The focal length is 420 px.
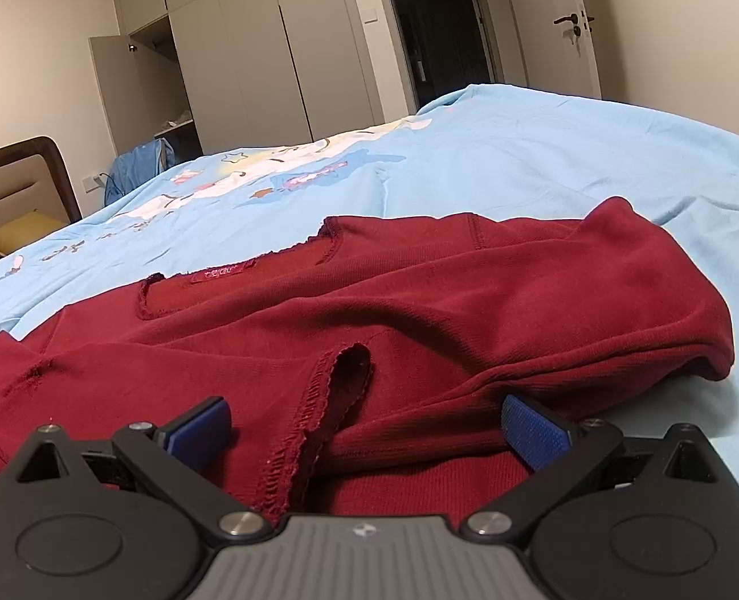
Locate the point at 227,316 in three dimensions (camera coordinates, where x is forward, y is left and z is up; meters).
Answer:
(0.239, 0.083, -0.010)

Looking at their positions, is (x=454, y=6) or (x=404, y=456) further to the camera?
(x=454, y=6)

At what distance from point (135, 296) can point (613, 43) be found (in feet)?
8.67

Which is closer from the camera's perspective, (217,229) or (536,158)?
(536,158)

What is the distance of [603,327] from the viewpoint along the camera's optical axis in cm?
13.7

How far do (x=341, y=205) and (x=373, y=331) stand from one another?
290 millimetres

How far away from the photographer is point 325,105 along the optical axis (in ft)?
8.60

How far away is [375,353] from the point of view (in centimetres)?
16.6

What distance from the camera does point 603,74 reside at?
6.783ft

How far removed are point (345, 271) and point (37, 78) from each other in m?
2.90

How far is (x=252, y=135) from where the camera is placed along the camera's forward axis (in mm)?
2747

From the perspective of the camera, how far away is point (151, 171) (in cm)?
236.4

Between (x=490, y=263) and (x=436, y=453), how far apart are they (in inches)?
3.86

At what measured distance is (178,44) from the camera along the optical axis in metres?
2.47

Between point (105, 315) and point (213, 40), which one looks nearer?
point (105, 315)

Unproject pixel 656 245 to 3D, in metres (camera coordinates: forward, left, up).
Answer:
(0.164, -0.134, 0.026)

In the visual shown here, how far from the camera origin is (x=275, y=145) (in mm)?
2768

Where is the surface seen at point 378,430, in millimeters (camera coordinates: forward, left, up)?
(136, -3, -43)

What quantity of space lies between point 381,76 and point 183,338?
2.74m

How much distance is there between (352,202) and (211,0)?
298.0 cm

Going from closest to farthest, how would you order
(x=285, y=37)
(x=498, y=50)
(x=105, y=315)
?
(x=105, y=315) → (x=285, y=37) → (x=498, y=50)

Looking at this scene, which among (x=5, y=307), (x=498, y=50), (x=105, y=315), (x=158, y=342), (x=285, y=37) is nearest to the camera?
(x=158, y=342)

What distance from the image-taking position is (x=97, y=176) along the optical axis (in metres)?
2.33
